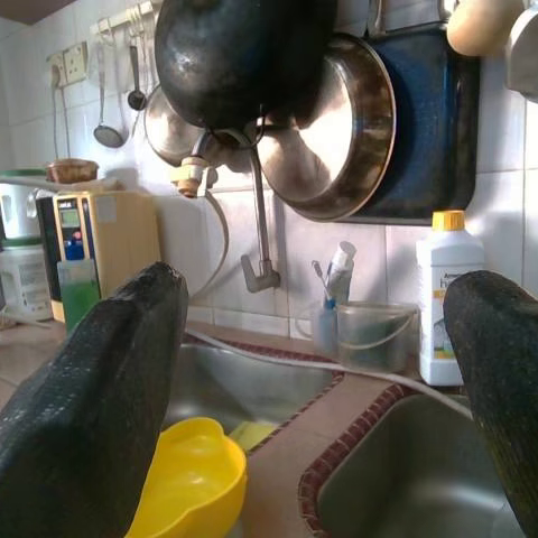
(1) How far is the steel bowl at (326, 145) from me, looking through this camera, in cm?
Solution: 63.5 centimetres
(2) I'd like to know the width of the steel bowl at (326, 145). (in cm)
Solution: 16.3 centimetres
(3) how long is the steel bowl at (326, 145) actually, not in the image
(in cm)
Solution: 23.8 centimetres
